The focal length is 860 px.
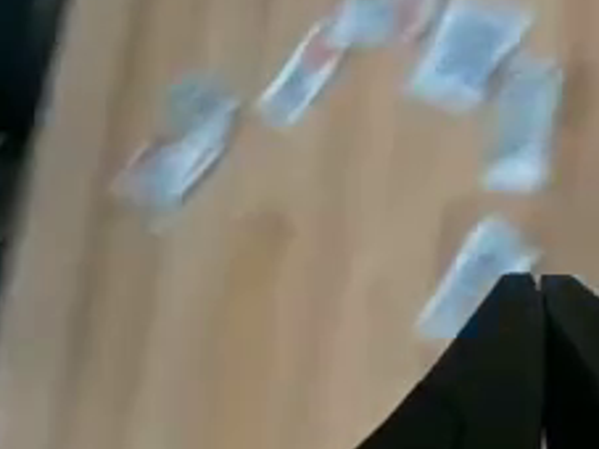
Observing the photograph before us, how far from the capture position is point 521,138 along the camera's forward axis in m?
0.37

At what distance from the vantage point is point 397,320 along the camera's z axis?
39.7cm

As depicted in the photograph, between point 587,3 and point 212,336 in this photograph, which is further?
point 212,336

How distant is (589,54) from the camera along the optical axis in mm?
362

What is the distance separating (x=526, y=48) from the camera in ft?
1.25

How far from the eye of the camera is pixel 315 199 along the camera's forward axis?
443 mm

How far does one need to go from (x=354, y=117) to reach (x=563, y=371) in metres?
0.36

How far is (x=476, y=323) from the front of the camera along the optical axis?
88 mm

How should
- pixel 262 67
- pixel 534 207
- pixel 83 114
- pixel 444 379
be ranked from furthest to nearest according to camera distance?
pixel 83 114 > pixel 262 67 > pixel 534 207 > pixel 444 379

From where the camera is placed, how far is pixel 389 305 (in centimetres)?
40.2

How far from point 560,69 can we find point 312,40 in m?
0.15

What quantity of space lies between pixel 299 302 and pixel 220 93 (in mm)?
138

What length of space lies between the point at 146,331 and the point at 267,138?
0.12 metres

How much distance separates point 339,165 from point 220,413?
0.14 meters

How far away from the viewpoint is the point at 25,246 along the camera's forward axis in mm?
585

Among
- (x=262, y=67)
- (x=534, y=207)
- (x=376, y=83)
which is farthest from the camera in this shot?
(x=262, y=67)

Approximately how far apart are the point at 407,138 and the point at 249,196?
0.10 meters

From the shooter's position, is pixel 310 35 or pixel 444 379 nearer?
pixel 444 379

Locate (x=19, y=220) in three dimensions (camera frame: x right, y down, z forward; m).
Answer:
(-0.173, -0.004, 0.594)

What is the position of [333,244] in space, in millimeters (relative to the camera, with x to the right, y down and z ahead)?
(18, 9, 430)

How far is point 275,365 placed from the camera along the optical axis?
437 millimetres

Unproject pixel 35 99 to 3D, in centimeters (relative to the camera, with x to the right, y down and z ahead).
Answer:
(-17.2, -8.5, 61.8)

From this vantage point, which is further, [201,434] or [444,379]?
[201,434]
